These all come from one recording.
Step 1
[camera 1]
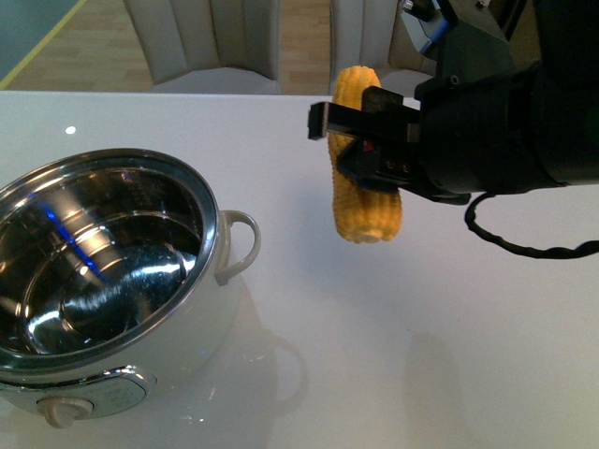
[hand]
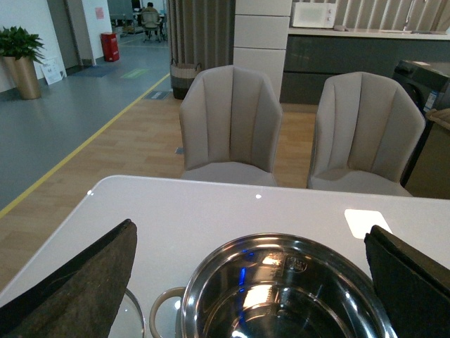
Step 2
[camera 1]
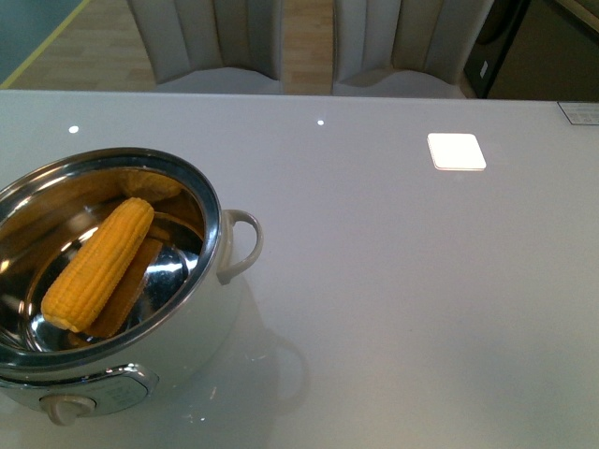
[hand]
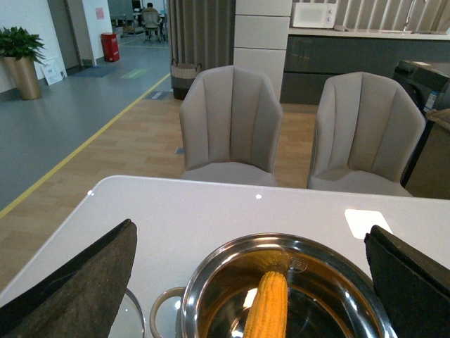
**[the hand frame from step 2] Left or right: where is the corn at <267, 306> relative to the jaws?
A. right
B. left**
A. right

